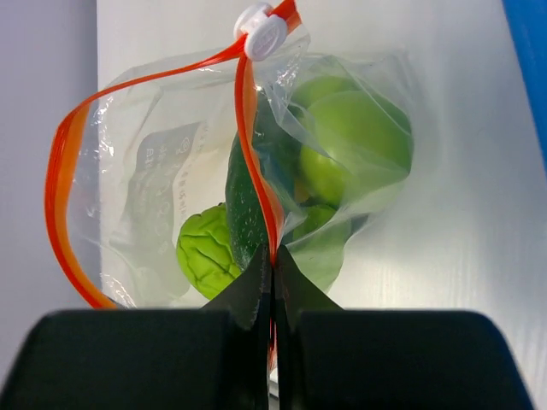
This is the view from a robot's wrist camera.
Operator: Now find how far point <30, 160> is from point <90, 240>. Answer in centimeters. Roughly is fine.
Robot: Estimated: 19 centimeters.
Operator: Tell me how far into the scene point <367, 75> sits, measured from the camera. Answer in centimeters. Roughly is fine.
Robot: It's about 32 centimeters away.
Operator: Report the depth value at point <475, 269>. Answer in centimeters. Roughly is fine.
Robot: Point <475, 269> sits about 27 centimeters away.
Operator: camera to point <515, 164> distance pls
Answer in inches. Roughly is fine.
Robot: 10 inches.
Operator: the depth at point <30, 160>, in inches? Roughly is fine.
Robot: Roughly 25 inches.
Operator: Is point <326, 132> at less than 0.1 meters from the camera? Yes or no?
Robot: No.
